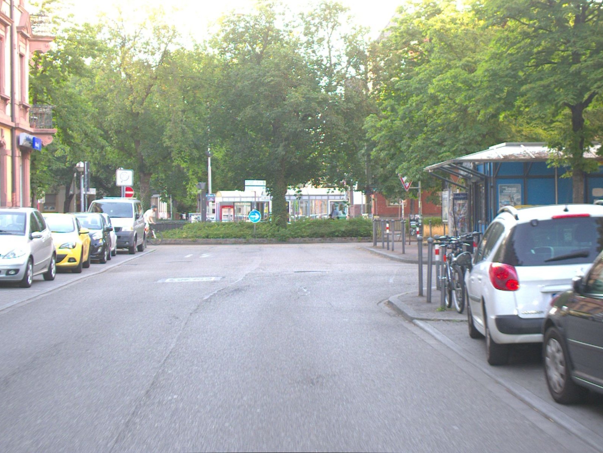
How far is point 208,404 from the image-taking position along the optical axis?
10126mm

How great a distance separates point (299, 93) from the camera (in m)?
63.1

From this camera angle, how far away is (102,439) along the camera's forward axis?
8.63 m

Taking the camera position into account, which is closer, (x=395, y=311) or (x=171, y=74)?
(x=395, y=311)

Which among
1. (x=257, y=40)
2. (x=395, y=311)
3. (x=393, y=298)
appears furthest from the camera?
(x=257, y=40)

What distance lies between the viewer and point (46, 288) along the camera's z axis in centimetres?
2536

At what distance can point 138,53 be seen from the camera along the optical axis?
6032 centimetres

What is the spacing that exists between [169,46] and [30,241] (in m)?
37.3

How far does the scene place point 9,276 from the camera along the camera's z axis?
24.9 metres

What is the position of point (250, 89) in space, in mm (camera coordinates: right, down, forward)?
(-2546, -6745, 64171)

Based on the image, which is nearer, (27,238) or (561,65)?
(27,238)

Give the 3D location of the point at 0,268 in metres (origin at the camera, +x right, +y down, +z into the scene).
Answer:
(-5.81, 0.80, 24.86)

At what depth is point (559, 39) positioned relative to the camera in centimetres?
3170

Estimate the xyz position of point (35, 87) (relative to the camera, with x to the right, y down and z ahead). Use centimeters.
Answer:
(-1022, -532, 4949)

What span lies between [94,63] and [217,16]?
367 inches

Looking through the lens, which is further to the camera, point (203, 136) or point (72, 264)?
point (203, 136)

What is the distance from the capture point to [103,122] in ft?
209

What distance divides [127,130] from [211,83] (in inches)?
204

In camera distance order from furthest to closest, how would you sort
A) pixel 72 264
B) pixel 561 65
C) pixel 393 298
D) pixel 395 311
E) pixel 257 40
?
pixel 257 40 → pixel 561 65 → pixel 72 264 → pixel 393 298 → pixel 395 311

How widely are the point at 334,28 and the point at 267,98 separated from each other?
4989 mm

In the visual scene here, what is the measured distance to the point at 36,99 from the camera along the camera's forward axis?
4953 centimetres

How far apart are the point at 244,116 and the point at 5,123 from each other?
21.3 meters

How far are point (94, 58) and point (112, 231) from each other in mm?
17330
